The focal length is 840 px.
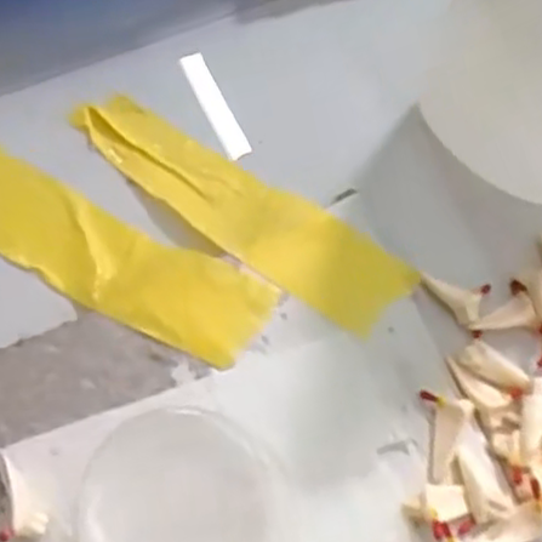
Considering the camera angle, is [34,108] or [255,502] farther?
[34,108]

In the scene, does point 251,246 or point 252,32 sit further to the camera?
point 252,32

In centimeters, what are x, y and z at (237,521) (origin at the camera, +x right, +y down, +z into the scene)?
(-0.6, 4.5, 15.8)

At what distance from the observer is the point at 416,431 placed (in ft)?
0.548

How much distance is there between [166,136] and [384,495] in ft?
0.300

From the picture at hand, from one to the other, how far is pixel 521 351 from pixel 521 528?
0.115ft

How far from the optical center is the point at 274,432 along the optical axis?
0.162 meters

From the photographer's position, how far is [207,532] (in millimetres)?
157

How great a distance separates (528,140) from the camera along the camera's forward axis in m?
0.173

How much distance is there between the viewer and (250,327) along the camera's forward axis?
172 millimetres

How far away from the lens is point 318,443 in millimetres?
163

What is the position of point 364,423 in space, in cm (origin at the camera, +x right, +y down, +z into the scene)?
(1.8, 2.9, 16.6)

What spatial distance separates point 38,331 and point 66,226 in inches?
0.96

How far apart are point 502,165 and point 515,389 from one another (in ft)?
0.157

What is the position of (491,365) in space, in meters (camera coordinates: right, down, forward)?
(0.045, 0.019, 0.172)

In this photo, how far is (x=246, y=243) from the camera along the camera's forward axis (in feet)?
0.584

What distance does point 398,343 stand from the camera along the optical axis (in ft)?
0.570

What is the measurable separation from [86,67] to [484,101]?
0.307 feet

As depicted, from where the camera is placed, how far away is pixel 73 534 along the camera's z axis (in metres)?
0.158

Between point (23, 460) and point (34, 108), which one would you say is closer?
point (23, 460)
